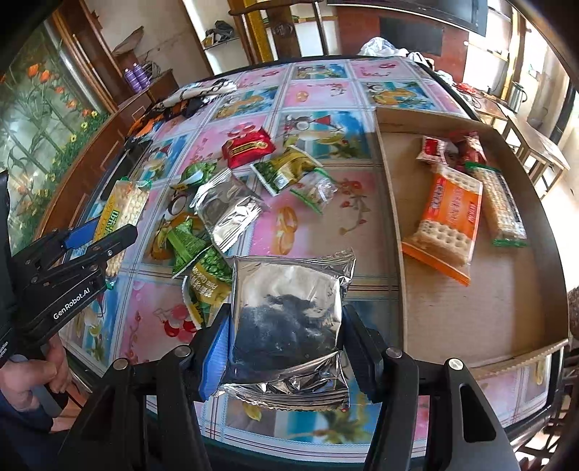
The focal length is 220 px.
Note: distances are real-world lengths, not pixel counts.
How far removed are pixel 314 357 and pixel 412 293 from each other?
0.384 ft

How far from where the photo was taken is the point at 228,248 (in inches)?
8.07

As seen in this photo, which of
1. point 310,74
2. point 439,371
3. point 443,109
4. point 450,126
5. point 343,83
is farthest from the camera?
point 310,74

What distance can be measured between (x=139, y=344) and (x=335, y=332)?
0.218 m

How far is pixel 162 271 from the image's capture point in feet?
0.745

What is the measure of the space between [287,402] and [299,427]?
0.083 metres

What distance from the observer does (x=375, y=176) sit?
0.749 ft

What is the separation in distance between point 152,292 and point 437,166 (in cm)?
35.0

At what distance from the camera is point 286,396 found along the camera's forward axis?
0.299 ft

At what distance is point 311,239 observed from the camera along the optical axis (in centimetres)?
21.0

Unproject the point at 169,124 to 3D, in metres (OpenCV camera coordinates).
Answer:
(-0.281, -0.304, 0.422)

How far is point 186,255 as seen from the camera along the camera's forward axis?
7.94 inches

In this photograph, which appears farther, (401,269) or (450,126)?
(450,126)

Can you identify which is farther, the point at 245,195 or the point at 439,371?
the point at 245,195

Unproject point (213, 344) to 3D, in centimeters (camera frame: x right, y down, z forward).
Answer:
(-3.0, 3.9, 8.3)

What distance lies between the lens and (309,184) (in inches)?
8.38

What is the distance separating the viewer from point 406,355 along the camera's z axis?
0.232 feet

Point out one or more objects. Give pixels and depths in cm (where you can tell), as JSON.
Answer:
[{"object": "cardboard tray", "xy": [402, 232]}, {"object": "orange cracker pack", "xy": [449, 221], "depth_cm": 16.0}, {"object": "silver foil snack bag", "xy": [290, 315], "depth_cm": 10.4}, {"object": "red packet", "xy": [248, 147], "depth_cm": 26.4}, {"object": "long cracker pack", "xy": [501, 207]}]
